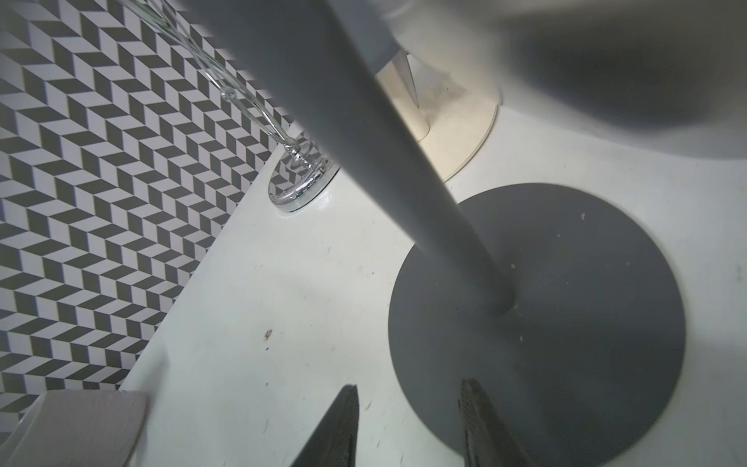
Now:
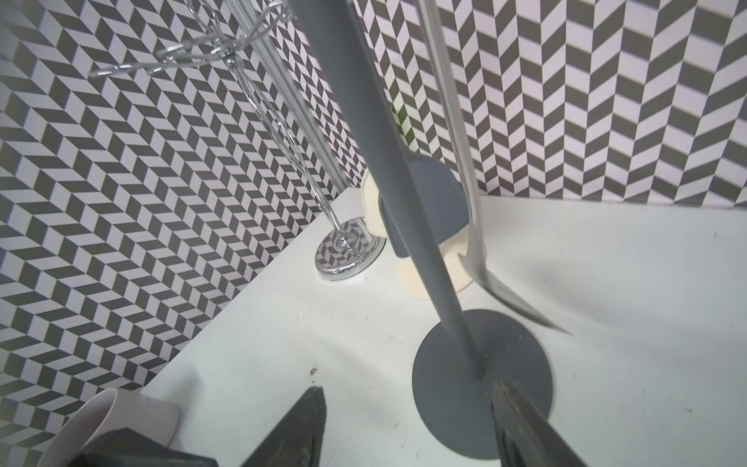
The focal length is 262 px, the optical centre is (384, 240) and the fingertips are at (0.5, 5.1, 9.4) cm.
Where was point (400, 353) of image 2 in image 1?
[373, 290]
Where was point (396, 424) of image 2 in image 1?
[369, 404]
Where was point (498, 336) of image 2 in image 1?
[537, 223]
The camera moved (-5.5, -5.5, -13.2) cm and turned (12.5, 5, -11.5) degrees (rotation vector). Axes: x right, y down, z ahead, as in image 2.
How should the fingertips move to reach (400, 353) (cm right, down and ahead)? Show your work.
In image 1: (373, 290)
Lens distortion: small
With the camera's turn undone = (373, 290) rotated by (-12.5, -5, 11.5) degrees = (332, 347)
Shift in x = 332 - 400 = -68 px
Pixels from centre = 332 - 384 = -52 px
Depth = (focal length * move right - pixels from centre * move ahead) / shift = (262 * (-5.5) - (-52) * (-13.2)) / (-68) = (-1441 - 686.4) / (-68) = -2127.4 / (-68) = 31.3 cm
Right of the camera: about 2.0 cm
Down from the camera: about 12.6 cm
Offset = (right, down, depth) - fingertips = (2.0, 12.6, 31.3) - (0.5, 5.1, 9.4) = (1.5, 7.5, 21.9) cm
Is that point where the fingertips would close? no
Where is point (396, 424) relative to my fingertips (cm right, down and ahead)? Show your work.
In image 1: (369, 404)
Lens distortion: small
With the camera's turn undone = (369, 404) rotated by (-12.5, -5, 11.5) degrees = (295, 491)
Shift in x = 295 - 396 = -101 px
Pixels from centre = 295 - 384 = -89 px
Depth = (focal length * move right - pixels from centre * move ahead) / shift = (262 * (-5.5) - (-89) * (-13.2)) / (-101) = (-1441 - 1174.8) / (-101) = -2615.8 / (-101) = 25.9 cm
Right of the camera: about 1.2 cm
Down from the camera: about 17.0 cm
Offset = (right, down, depth) - fingertips = (1.2, 17.0, 25.9) - (0.5, 5.1, 9.4) = (0.7, 11.9, 16.5) cm
Is that point where the fingertips would close? no
